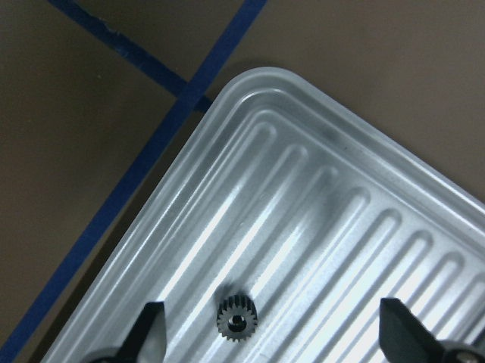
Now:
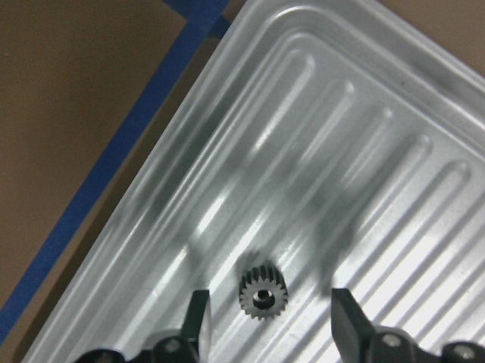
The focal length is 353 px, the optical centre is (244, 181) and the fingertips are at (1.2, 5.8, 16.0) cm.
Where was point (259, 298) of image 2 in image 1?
[233, 322]
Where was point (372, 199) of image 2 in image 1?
[324, 239]
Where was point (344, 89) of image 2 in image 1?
[299, 152]
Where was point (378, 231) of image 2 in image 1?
[331, 266]
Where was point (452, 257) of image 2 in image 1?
[391, 287]
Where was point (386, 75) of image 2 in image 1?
[332, 142]
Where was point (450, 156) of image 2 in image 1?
[385, 205]
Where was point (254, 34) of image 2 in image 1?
[230, 109]
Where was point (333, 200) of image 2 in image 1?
[293, 240]
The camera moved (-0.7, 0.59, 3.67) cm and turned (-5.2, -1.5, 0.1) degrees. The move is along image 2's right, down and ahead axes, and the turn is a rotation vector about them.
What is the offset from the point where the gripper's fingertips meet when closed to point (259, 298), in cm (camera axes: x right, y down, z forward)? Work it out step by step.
Match in image 1: (233, 322)
Lens distortion: small
Corrected for the turn = (233, 322) rotated by (5.2, 1.5, -0.1) degrees = (243, 286)
Disparity in x = 243 - 259 = -16 px
Pixels from centre = 243 - 244 = -1 px
Depth = (focal length · move right - pixels from centre · move ahead) / disparity = (353 · (-0.7) - (-1) · 3.67) / (-16) = (-247.1 - (-3.67)) / (-16) = -243.43 / (-16) = 15.2 cm
Right of the camera = (x - centre x) · depth / focal length = (259 - 244) · 15.2 / 353 = 0.6 cm
Down from the camera = (y - centre y) · depth / focal length = (298 - 181) · 15.2 / 353 = 5.0 cm
From the fingertips = (right, down, depth) - fingertips = (0.6, 5.0, 15.2) - (1.2, 5.8, 16.0) = (-0.6, -0.8, -0.8) cm
Between the fingers? yes
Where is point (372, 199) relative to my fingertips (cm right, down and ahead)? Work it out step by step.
Match in image 1: (324, 239)
Lens distortion: small
Corrected for the turn = (324, 239) rotated by (5.2, 1.5, -0.1) degrees = (333, 207)
Disparity in x = 333 - 372 = -39 px
Pixels from centre = 333 - 244 = 89 px
Depth = (focal length · move right - pixels from centre · move ahead) / disparity = (353 · (-0.7) - 89 · 3.67) / (-39) = (-247.1 - 326.63) / (-39) = -573.73 / (-39) = 14.7 cm
Right of the camera = (x - centre x) · depth / focal length = (372 - 244) · 14.7 / 353 = 5.3 cm
Down from the camera = (y - centre y) · depth / focal length = (199 - 181) · 14.7 / 353 = 0.7 cm
From the fingertips = (right, down, depth) - fingertips = (5.3, 0.7, 14.7) - (1.2, 5.8, 16.0) = (4.1, -5.1, -1.3) cm
Between the fingers? no
